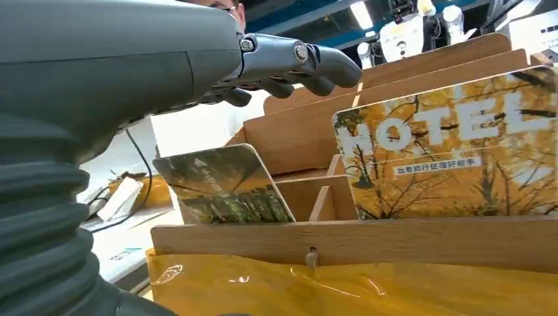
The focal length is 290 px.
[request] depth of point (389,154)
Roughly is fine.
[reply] Point (389,154) sits about 8 centimetres away.
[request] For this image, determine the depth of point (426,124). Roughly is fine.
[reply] That's 8 centimetres.
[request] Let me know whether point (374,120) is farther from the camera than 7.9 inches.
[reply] No
